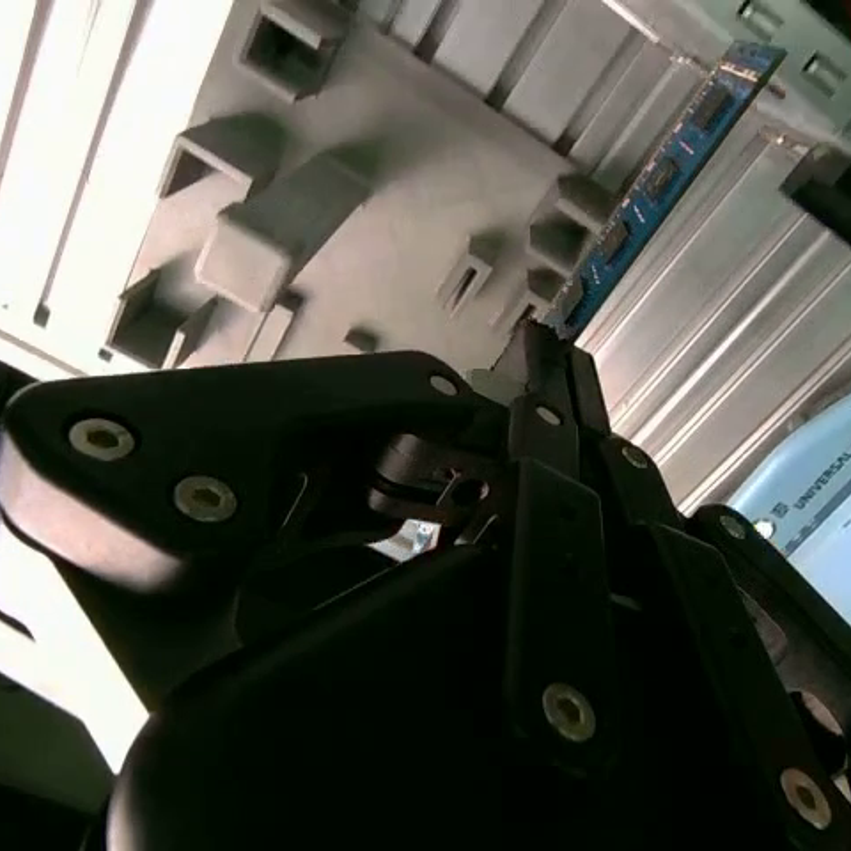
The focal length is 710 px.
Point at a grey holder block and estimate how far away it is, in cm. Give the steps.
Position in the image: (240, 146)
Edge pixels: (169, 157), (281, 152)
Span in pixels = √((281 − 169)² + (157 − 152)²) = 112 px
Physical span ≈ 5.4 cm
Distance = focal length × physical span / span in pixels = 710 × 5.4 / 112 = 34.2 cm
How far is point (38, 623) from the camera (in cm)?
7.6
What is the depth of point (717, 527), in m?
0.12
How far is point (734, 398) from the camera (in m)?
0.42
